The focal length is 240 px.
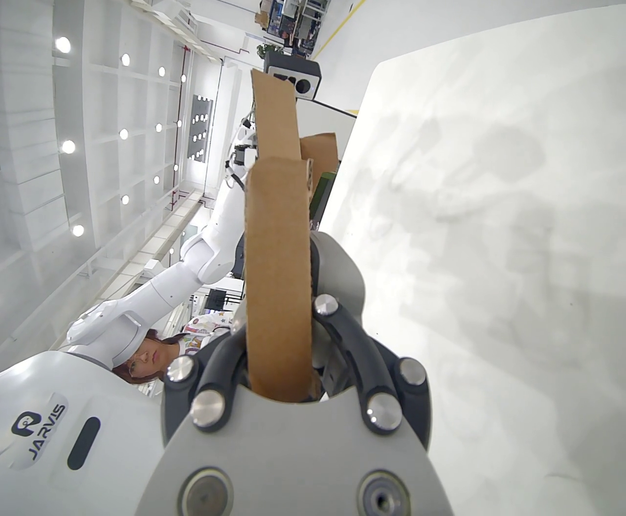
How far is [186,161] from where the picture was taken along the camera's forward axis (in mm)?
6346

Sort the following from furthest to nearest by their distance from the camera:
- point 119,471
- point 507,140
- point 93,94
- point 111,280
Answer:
point 111,280, point 93,94, point 119,471, point 507,140

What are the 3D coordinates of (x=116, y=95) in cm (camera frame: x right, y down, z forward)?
(-356.3, -277.7, 407.9)

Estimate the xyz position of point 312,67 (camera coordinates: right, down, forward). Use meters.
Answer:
(0.007, -0.210, 0.270)

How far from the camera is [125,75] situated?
4094 mm

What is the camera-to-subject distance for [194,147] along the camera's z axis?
6283 mm

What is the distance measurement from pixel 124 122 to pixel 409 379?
6.304m

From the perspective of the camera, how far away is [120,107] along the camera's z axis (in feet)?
14.044

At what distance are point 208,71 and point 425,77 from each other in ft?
24.412

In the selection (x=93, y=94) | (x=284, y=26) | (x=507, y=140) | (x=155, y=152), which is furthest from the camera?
(x=155, y=152)

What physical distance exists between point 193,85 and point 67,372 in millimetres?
7517

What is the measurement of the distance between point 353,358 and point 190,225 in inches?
272.10

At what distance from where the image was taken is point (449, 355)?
0.762 ft

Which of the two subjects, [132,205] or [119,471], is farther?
[132,205]

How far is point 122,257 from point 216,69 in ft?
17.377

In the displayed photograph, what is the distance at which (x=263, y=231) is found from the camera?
0.078 meters

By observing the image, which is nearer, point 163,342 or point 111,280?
point 163,342

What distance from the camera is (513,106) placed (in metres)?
0.206

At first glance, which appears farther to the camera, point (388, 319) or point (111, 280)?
point (111, 280)

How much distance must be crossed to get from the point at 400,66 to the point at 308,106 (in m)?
1.205

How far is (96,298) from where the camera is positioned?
4.604 m

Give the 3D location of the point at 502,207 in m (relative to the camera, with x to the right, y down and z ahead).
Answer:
(0.183, -0.034, 0.206)

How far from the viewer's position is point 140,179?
5361 mm
